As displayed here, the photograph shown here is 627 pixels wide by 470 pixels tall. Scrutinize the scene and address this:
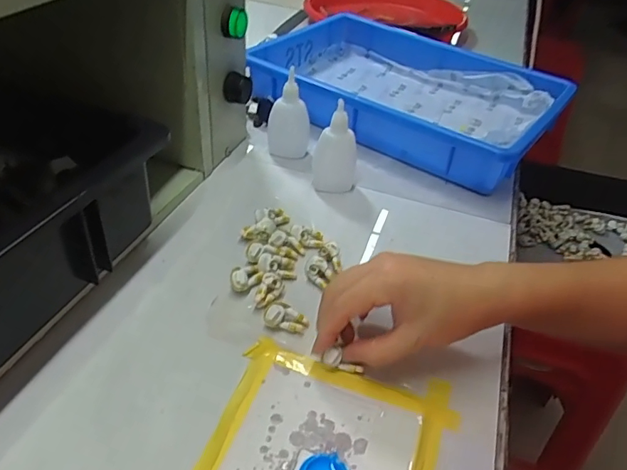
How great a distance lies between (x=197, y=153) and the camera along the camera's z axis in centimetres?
50.0

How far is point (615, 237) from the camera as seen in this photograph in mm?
861

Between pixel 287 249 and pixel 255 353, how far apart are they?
108 mm

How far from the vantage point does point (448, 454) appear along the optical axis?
31.3 cm

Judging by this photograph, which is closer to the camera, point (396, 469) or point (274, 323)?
point (396, 469)

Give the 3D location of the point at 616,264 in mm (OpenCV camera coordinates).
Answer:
(231, 22, 380)

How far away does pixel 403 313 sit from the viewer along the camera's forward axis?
32.0cm

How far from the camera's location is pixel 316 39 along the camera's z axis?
0.724m

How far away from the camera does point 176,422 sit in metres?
0.317

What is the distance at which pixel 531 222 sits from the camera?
2.857ft

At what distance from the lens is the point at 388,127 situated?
0.547m

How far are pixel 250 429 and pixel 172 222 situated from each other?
0.216 m

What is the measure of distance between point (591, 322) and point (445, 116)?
1.269 ft

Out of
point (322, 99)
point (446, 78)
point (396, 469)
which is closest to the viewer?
point (396, 469)

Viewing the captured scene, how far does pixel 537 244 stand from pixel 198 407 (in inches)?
27.13

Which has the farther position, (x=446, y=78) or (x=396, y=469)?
(x=446, y=78)

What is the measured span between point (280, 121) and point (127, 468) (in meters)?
0.379

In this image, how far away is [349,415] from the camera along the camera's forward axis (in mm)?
328

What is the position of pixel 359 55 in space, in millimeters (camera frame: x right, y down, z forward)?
(71, -281, 776)

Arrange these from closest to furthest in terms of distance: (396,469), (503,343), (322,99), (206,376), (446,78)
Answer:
(396,469) → (206,376) → (503,343) → (322,99) → (446,78)

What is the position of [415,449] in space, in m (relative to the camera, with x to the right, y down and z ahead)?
(0.064, 0.134, 0.312)

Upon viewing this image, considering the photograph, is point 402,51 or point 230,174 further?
point 402,51

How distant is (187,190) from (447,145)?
0.869ft
